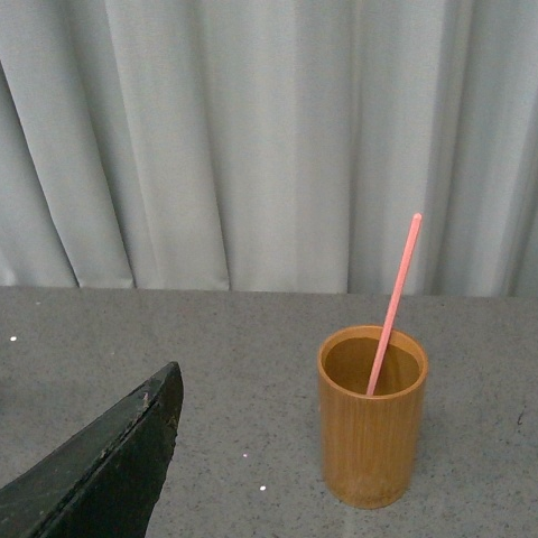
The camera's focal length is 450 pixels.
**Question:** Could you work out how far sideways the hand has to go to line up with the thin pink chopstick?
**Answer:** 5.8 cm right

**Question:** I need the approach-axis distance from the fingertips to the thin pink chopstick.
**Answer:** approximately 23.5 cm

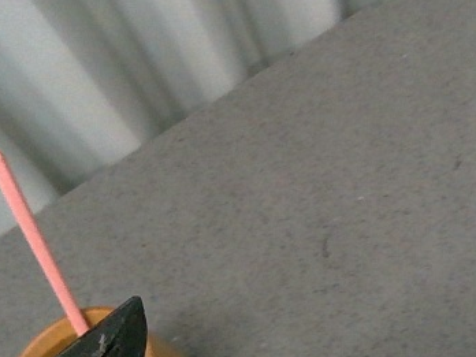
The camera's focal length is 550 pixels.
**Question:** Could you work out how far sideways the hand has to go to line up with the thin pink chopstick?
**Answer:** 15.1 cm left

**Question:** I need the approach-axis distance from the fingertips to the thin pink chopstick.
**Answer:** approximately 14.2 cm

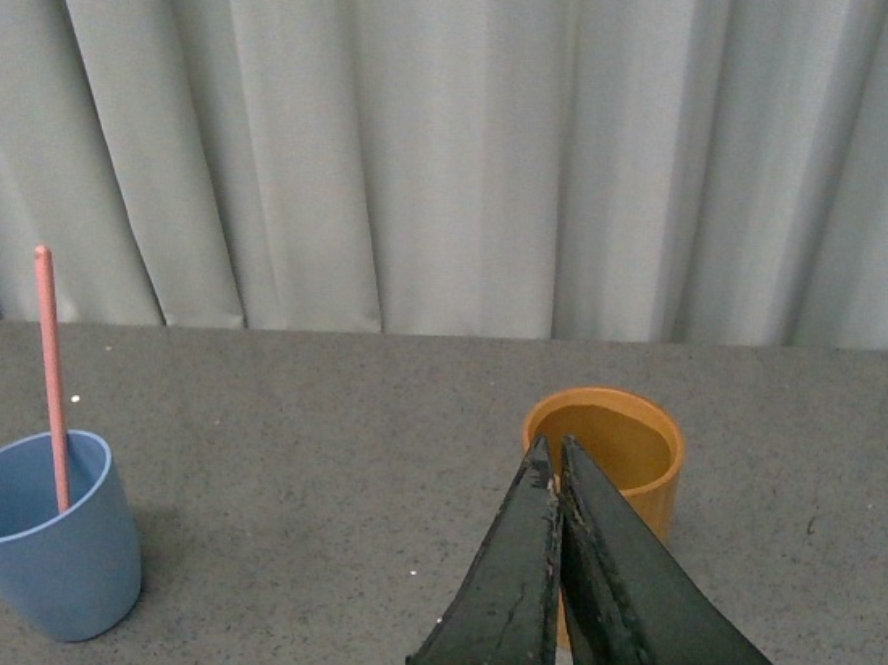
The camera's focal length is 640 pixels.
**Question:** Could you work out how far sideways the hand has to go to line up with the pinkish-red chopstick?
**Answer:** 25.7 cm left

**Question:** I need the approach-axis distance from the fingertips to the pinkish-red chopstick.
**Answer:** approximately 24.8 cm

